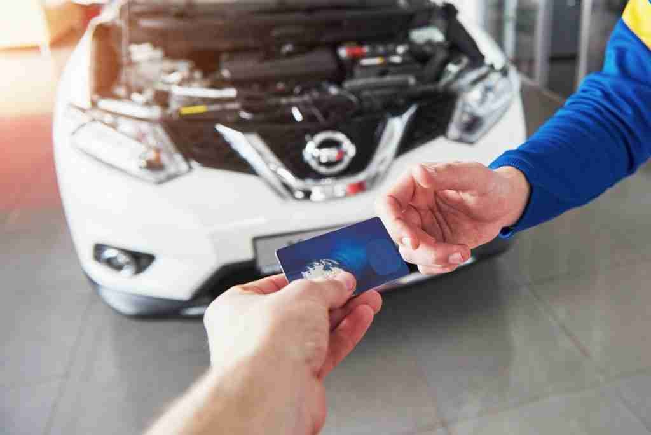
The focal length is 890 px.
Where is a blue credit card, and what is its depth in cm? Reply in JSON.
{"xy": [346, 255], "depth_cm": 67.7}
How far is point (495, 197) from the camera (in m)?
0.716
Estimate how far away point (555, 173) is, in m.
0.735
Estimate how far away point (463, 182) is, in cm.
69.6
